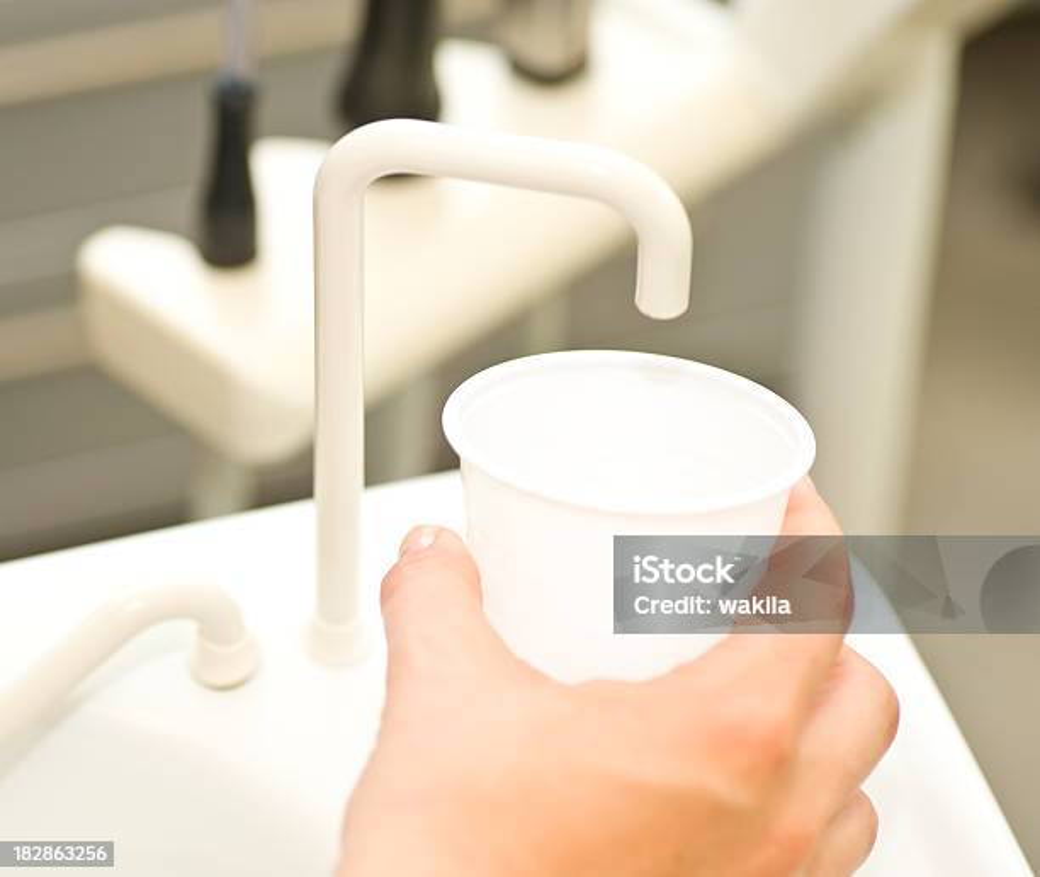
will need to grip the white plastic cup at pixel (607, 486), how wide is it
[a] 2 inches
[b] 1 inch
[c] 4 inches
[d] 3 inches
d
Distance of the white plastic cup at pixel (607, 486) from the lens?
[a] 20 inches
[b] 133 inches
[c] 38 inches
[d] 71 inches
a
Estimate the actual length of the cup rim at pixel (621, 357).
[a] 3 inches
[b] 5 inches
a
